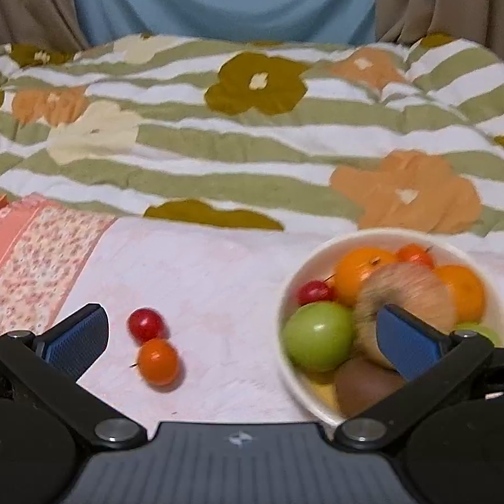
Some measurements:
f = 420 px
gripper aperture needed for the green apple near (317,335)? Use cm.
About 5.3 centimetres, judging by the image.
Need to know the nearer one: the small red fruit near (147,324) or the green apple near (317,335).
The green apple, by the look of it.
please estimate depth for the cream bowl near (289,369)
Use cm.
27.9 centimetres or so.
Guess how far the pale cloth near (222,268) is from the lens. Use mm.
About 399 millimetres.
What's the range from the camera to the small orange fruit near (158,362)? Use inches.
Approximately 11.7 inches.
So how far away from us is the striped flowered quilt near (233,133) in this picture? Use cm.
It's about 88.3 centimetres away.
